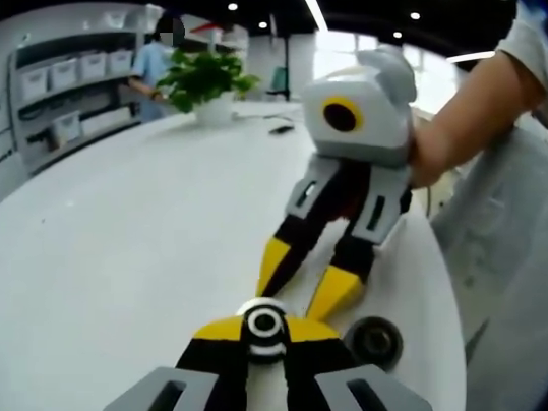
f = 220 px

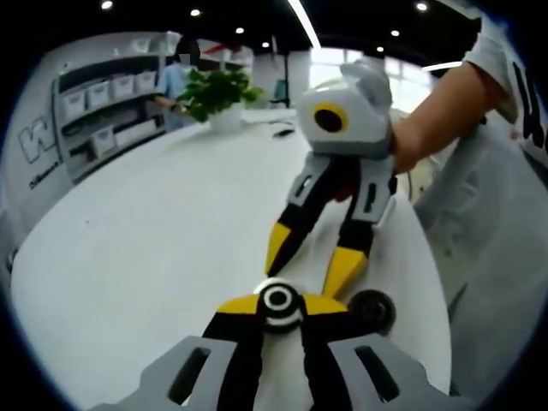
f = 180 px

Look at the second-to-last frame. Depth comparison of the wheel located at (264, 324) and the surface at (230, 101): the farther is the surface at (230, 101).
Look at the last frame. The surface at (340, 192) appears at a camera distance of 18.6 cm.
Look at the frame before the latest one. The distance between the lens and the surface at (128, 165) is 41.3 cm.
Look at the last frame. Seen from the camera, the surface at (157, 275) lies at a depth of 15.2 cm.
